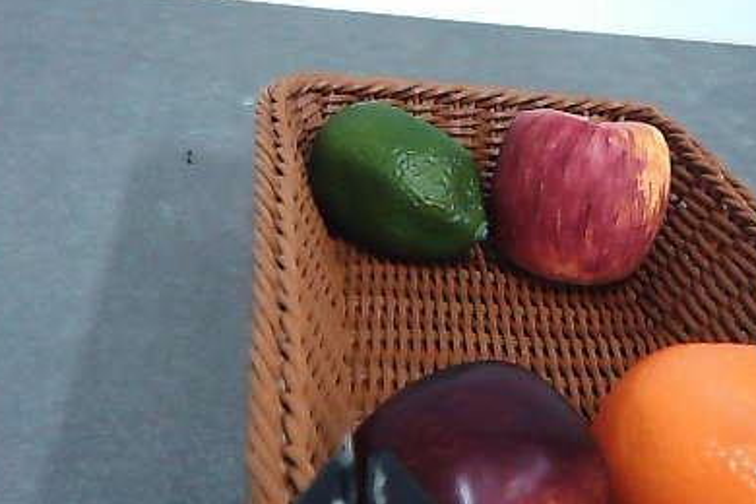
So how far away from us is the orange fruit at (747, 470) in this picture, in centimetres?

Around 21.3cm.

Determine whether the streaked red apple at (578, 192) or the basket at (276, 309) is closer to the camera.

The nearer one is the basket.

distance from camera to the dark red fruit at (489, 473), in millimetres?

It's roughly 199mm from the lens.

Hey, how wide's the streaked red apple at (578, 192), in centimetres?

6.8cm or so.

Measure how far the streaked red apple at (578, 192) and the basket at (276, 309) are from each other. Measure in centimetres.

Straight line: 14.6cm.

